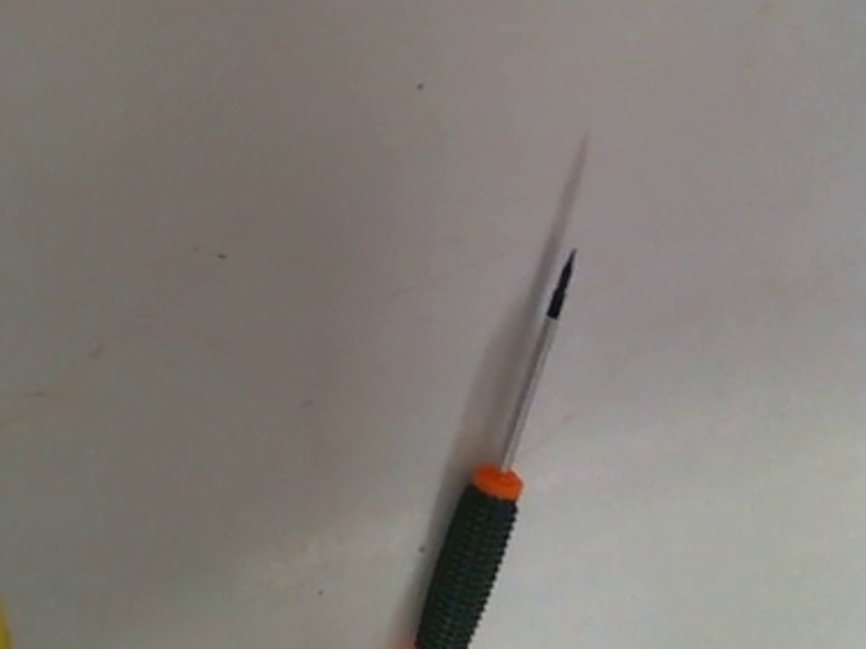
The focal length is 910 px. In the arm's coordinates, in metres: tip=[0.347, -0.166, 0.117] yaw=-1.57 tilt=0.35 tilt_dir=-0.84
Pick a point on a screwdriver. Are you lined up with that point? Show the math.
Screwdriver: pixel (480, 525)
Where the gripper would land: (334, 351)
Offset right in the picture ≈ 0.028 m
Offset up in the picture ≈ -0.038 m
Picture right, in the arm's axes = (cos(yaw), sin(yaw)) = (cos(-1.57), sin(-1.57)) = (0.001, -1.000)
Picture up, in the arm's axes = (-sin(yaw), cos(yaw)) = (1.000, 0.001)
Move = offset right * picture right + offset up * picture up = 0.028 * (0.001, -1.000) + (-0.038) * (1.000, 0.001) = (-0.038, -0.028) m
Goal = tip + move = (0.347, -0.166) + (-0.038, -0.028) = (0.309, -0.194) m
Distance to move = sqrt((-0.038)^2 + (-0.028)^2) = 0.047 m
Lined up (within 0.02 m)? 0.047 >= 0.02, so no
